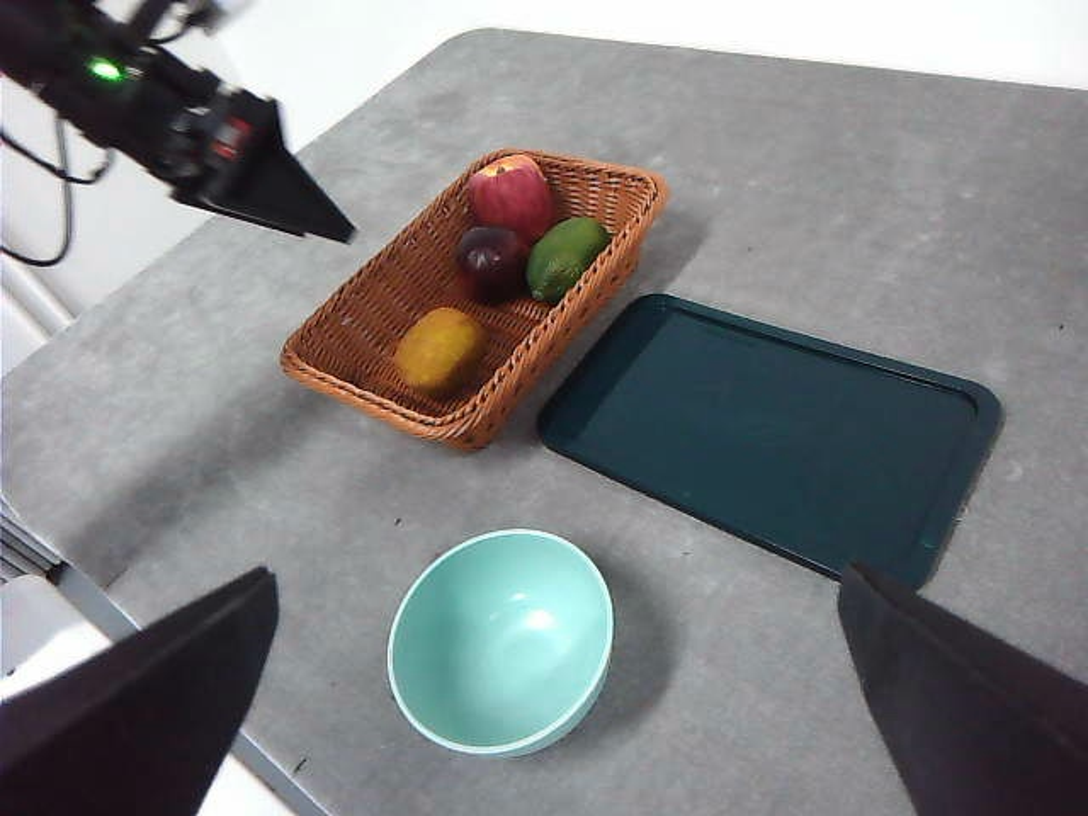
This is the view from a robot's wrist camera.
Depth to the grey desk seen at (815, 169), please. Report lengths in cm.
roughly 66 centimeters
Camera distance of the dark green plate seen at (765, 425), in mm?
roughly 499 millimeters
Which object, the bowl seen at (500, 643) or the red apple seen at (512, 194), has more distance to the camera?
the red apple
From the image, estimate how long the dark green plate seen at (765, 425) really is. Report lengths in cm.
roughly 27 centimeters
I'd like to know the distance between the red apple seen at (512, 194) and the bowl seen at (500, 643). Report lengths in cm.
roughly 35 centimeters
